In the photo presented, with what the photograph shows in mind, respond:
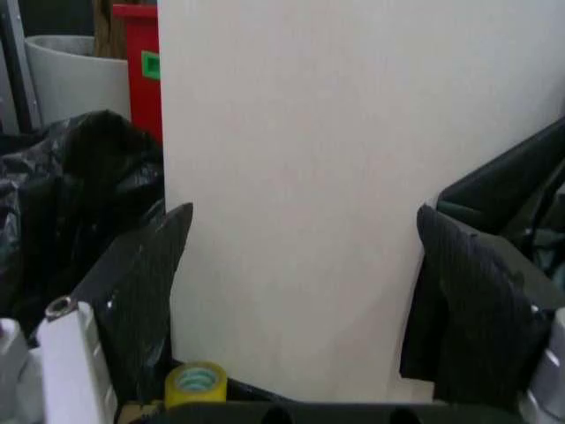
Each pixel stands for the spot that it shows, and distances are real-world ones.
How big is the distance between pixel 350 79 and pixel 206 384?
0.502 meters

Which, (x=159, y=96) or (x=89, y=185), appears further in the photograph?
(x=159, y=96)

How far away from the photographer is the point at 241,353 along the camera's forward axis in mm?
612

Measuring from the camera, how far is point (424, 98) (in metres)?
0.399

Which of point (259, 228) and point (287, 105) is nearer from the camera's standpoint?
point (287, 105)

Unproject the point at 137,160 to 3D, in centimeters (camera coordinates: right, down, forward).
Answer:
(-27.0, -7.6, 54.0)

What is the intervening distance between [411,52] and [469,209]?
0.184 meters

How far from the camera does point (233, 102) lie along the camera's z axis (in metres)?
0.458

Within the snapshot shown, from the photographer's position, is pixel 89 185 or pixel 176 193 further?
pixel 176 193

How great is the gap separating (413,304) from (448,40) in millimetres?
296

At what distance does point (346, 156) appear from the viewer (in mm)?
445

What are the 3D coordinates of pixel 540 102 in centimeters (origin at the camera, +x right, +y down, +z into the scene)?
(34.0, -10.8, 37.1)

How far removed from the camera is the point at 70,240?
0.436 metres

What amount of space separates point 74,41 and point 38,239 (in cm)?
76.2

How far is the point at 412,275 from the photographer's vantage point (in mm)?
477

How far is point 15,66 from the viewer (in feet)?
2.254

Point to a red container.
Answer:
[146,61]

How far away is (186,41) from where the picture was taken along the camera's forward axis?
0.446m
